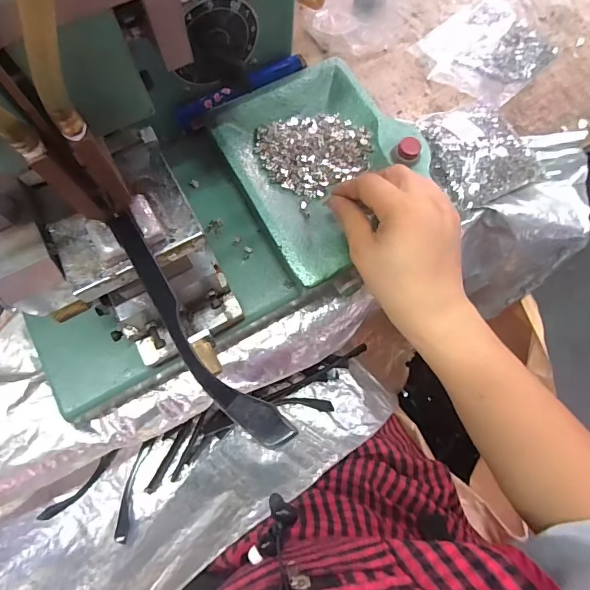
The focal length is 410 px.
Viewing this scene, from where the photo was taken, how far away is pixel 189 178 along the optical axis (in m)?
0.387

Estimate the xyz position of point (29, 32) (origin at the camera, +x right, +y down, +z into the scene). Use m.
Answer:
(-0.072, -0.071, 0.105)

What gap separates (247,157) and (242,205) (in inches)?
1.73

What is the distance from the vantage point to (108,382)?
0.344 metres

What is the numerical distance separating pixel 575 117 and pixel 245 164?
1.437 feet

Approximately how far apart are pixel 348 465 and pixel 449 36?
0.537 m

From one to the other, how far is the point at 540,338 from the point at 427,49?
0.393 m

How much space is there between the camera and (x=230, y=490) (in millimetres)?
437

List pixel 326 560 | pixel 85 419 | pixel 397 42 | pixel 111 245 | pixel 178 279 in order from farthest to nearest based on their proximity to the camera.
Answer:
pixel 397 42 > pixel 85 419 > pixel 178 279 > pixel 326 560 > pixel 111 245

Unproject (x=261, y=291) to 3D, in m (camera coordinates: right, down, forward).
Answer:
(-0.030, -0.004, 0.367)

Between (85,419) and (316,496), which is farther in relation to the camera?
(316,496)

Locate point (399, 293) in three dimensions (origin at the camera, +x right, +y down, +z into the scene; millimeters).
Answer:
(72, -2, 289)

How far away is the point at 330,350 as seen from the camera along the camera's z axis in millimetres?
445

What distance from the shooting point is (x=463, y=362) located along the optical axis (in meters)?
0.291

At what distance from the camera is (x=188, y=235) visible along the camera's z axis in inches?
8.78

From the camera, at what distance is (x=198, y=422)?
49.3 centimetres

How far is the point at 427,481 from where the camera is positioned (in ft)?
1.619

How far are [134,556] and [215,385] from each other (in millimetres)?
361

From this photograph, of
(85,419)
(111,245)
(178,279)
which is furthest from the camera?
(85,419)

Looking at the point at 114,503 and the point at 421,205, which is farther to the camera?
the point at 114,503

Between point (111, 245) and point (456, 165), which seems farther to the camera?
point (456, 165)

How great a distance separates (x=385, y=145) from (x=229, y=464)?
0.375 meters

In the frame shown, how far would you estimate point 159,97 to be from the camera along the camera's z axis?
14.08 inches
